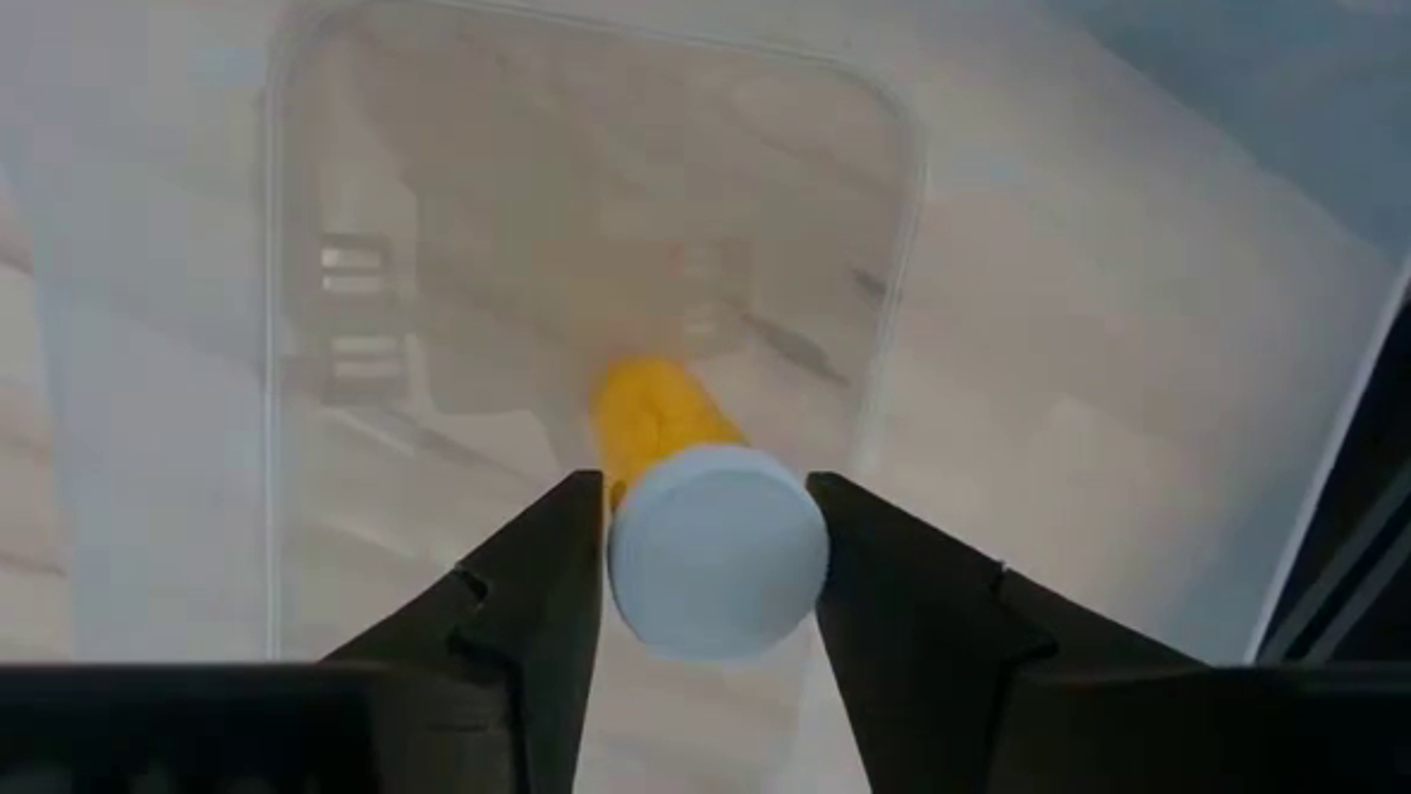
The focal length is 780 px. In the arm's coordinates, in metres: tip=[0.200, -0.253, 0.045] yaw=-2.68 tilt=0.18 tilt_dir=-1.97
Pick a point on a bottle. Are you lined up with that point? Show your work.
Bottle: at (694, 508)
Where the gripper would land: (714, 500)
Offset right in the picture ≈ -0.007 m
Offset up in the picture ≈ 0.007 m
Picture right, in the arm's axes = (cos(yaw), sin(yaw)) = (cos(-2.68), sin(-2.68)) = (-0.895, -0.445)
Picture up, in the arm's axes = (-sin(yaw), cos(yaw)) = (0.445, -0.895)
Move = offset right × picture right + offset up × picture up = -0.007 × (-0.895, -0.445) + 0.007 × (0.445, -0.895) = (0.009, -0.003) m
Target = tip + move = (0.200, -0.253) + (0.009, -0.003) = (0.209, -0.256) m
Length of the move = √(0.009² + (-0.003)²) = 0.009 m
Lined up (within 0.02 m)? 0.009 < 0.02, so yes
